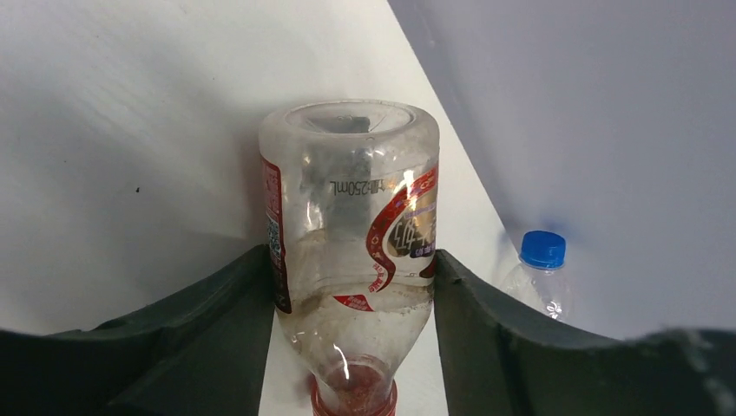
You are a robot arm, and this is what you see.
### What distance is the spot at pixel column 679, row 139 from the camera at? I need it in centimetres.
15.0 cm

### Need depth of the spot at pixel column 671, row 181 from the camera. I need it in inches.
6.7 in

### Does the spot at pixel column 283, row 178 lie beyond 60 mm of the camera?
Yes

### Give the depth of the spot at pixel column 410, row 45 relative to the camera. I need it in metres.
0.171 m

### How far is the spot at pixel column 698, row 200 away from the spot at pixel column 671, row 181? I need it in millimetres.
15 mm

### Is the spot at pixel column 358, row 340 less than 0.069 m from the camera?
No

